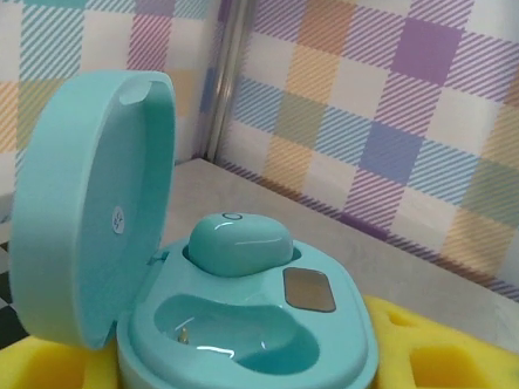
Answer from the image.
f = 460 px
[request] Mirror this picture across its horizontal midline: is the lid now left or right of centre?
[1] right [2] left
[reply] 2
[request] Which way must the camera pan, left or right, for the lid to leave the frame without ever passing the middle?
[1] left [2] right
[reply] 2
[request] Cropping slivers off the image's upper edge, which object is lost sooner, the earbud @ (231, 244) or the lid?
[1] the lid [2] the earbud
[reply] 1
[request] Considering only the earbud @ (231, 244) and the lid, is the lid in the foreground or the background?
[1] the foreground [2] the background
[reply] 1
[request] Under the rule 'ignore the earbud @ (231, 244) unless it is the farther of it and the lid from the lens', is the earbud @ (231, 244) ignored?
[1] yes [2] no
[reply] 2
